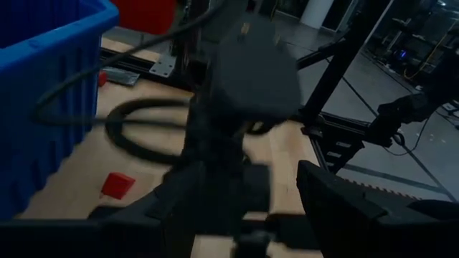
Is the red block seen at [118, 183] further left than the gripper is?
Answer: Yes.
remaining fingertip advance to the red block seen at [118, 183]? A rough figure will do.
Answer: 19cm.
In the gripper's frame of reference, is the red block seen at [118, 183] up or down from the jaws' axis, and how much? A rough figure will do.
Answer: Down 13cm.
